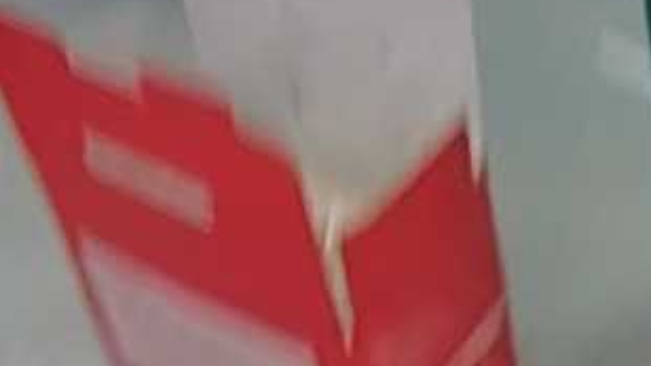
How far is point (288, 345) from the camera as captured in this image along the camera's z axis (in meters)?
0.98

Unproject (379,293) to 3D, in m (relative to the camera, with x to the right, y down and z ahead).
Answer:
(0.036, 0.073, 0.914)

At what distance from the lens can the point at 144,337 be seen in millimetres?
1082

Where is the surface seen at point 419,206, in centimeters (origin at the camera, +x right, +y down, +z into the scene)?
(6.2, 1.5, 90.7)

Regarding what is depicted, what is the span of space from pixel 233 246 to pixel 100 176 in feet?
0.40

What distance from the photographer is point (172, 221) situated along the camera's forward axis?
0.96 metres

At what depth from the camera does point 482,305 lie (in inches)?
40.41

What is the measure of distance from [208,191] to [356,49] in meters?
0.20

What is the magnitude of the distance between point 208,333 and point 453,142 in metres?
0.25

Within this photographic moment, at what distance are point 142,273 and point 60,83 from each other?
0.17 meters

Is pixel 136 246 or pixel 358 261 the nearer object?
pixel 358 261

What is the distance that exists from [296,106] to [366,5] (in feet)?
0.50

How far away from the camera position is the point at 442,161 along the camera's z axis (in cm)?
91.4

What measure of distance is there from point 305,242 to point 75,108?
192 mm

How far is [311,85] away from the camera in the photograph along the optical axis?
1116 millimetres

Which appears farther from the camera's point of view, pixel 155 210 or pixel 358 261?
pixel 155 210

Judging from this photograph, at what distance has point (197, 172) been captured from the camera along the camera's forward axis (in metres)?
0.90

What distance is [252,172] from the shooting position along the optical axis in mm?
853

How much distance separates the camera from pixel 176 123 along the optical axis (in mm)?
848

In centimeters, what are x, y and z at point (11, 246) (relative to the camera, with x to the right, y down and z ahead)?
(-33.4, 6.8, 153.1)
